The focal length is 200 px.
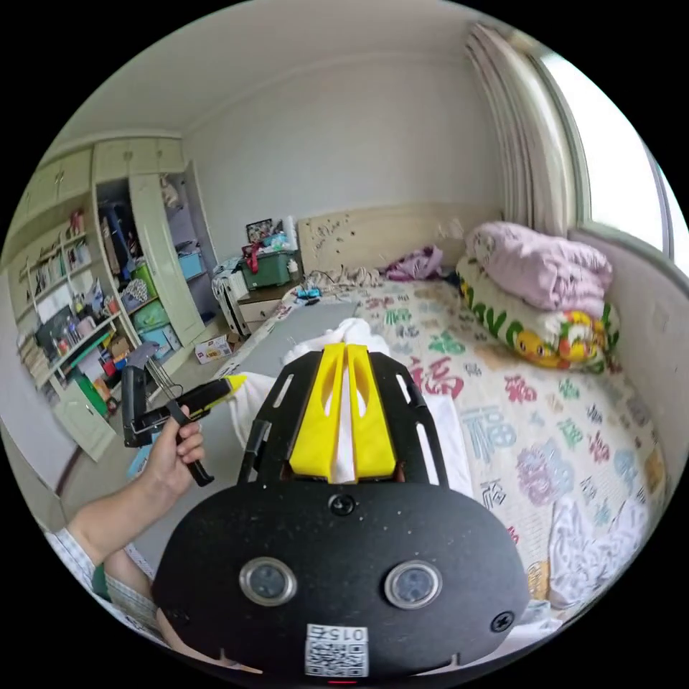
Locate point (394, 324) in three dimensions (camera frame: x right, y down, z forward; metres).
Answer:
(0.270, -0.129, 1.048)

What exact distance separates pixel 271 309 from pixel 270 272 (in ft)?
1.33

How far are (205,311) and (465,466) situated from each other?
10.699 feet

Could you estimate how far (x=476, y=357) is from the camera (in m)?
0.72

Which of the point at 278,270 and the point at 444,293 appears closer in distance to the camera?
the point at 444,293

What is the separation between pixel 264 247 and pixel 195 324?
141.1 centimetres

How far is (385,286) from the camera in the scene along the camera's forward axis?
1568 millimetres

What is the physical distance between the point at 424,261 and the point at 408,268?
0.511ft

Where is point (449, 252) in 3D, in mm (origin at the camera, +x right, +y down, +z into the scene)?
(1040, -939, 1699)

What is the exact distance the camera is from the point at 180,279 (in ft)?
6.36

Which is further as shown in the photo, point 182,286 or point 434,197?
point 182,286

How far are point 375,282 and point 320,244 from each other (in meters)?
0.75

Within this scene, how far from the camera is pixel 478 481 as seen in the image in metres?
0.36

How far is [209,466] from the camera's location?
473mm

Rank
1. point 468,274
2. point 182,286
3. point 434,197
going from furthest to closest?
point 182,286 → point 434,197 → point 468,274

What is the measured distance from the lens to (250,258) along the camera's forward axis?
5.975 feet

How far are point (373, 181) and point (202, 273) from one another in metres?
2.43

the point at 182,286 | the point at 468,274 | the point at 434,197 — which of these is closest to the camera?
the point at 468,274

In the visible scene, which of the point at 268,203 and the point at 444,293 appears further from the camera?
the point at 268,203

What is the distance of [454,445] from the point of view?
444 mm

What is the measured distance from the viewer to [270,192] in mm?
1720

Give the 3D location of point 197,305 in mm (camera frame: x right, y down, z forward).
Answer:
(-2045, -603, 2385)

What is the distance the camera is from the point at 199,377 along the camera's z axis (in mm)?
1785
